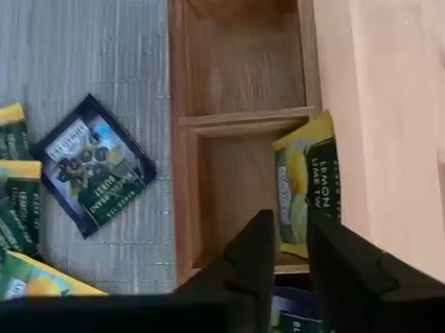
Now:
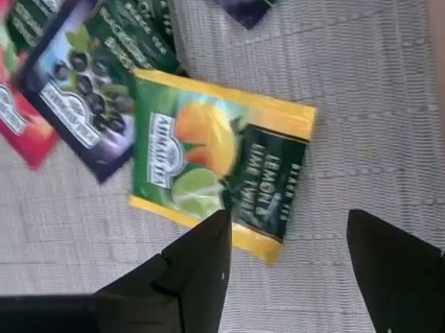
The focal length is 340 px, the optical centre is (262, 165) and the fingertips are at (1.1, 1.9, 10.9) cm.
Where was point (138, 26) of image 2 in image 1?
[15, 224]
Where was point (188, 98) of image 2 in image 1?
[38, 273]
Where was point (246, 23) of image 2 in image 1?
[83, 235]
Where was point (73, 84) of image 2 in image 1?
out of view
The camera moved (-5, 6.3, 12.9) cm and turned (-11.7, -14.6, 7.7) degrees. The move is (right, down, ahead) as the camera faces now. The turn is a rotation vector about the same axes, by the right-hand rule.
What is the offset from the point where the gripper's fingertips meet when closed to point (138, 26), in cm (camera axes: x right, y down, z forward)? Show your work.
Match in image 1: (15, 224)
Lens distortion: small
Corrected for the turn = (15, 224) rotated by (11.7, 14.6, -7.7) degrees = (136, 173)
Disparity in y = 173 − 26 = 147 px
Pixels from centre = 173 − 165 = 8 px
Depth = (focal length × move down − pixels from centre × move ahead) ÷ disparity = (340 × 6.3 − 8 × 12.9) ÷ 147 = (2142 − 103.2) ÷ 147 = 2038.8 ÷ 147 = 13.9 cm
Right of the camera = (x − centre x) × depth ÷ focal length = (138 − 262) × 13.9 ÷ 340 = -5.1 cm
Down from the camera = (y − centre y) × depth ÷ focal length = (26 − 165) × 13.9 ÷ 340 = -5.7 cm
Offset = (right, down, depth) − fingertips = (-5.1, -5.7, 13.9) − (1.1, 1.9, 10.9) = (-6.2, -7.6, 3.0) cm
Would closing now pinch that exact spot? no
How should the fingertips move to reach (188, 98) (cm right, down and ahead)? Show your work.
Match in image 1: (38, 273)
Lens distortion: small
Corrected for the turn = (38, 273) rotated by (11.7, 14.6, -7.7) degrees = (162, 211)
Disparity in y = 211 − 98 = 113 px
Pixels from centre = 211 − 165 = 46 px
Depth = (focal length × move down − pixels from centre × move ahead) ÷ disparity = (340 × 6.3 − 46 × 12.9) ÷ 113 = (2142 − 593.4) ÷ 113 = 1548.6 ÷ 113 = 13.7 cm
Right of the camera = (x − centre x) × depth ÷ focal length = (188 − 262) × 13.7 ÷ 340 = -3.0 cm
Down from the camera = (y − centre y) × depth ÷ focal length = (98 − 165) × 13.7 ÷ 340 = -2.7 cm
Offset = (right, down, depth) − fingertips = (-3.0, -2.7, 13.7) − (1.1, 1.9, 10.9) = (-4.1, -4.6, 2.8) cm
Would closing now pinch that exact spot? no
